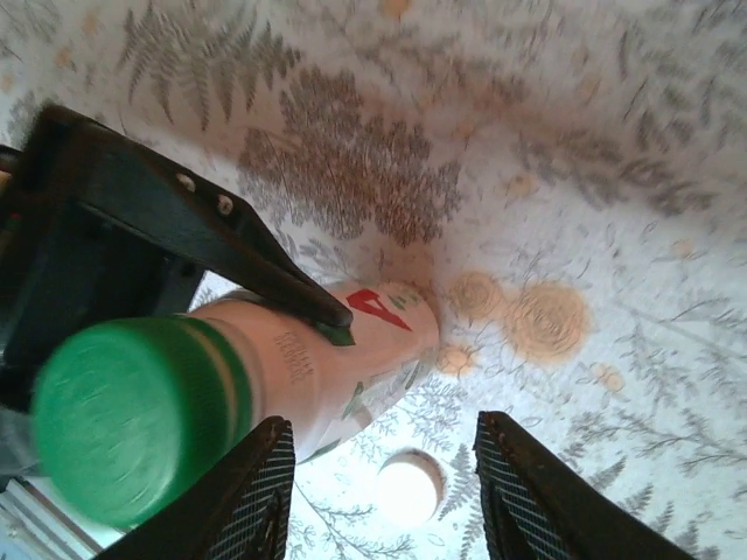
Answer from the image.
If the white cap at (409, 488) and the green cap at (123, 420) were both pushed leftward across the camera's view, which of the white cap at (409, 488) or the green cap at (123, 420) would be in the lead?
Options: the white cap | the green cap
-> the green cap
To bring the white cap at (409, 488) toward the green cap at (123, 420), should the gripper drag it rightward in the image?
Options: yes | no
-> no
